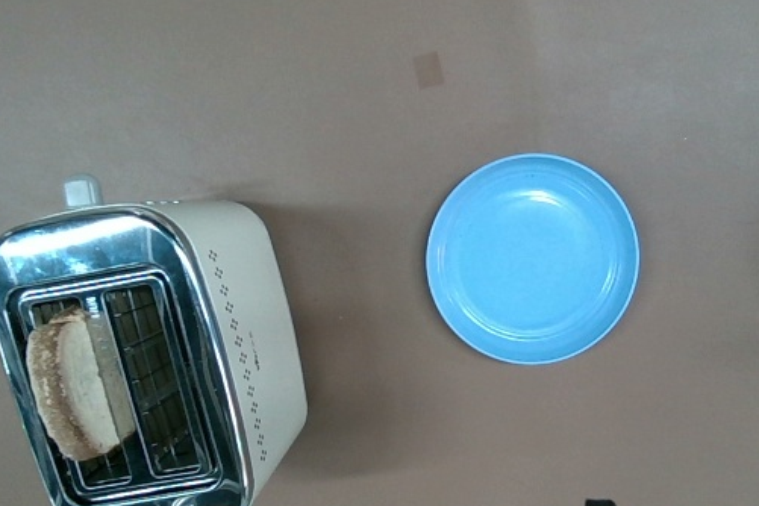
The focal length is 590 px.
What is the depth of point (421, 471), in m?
0.61
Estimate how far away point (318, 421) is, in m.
0.61
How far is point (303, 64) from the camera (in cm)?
54.5
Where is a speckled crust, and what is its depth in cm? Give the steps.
Position in the image: (55, 411)
Edge pixels: (53, 317), (69, 457)
Size in the image = √((69 - 53)² + (457 - 317)²) = 141 px
True size ≈ 9.2 cm
Depth = focal length · true size / size in the image = 590 · 9.2 / 141 = 38.5 cm
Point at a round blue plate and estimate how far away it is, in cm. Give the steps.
Position in the image: (532, 247)
Edge pixels: (426, 259), (638, 259)
Size in the image = 638 - 426 = 212 px
True size ≈ 20.1 cm
Depth = focal length · true size / size in the image = 590 · 20.1 / 212 = 55.9 cm
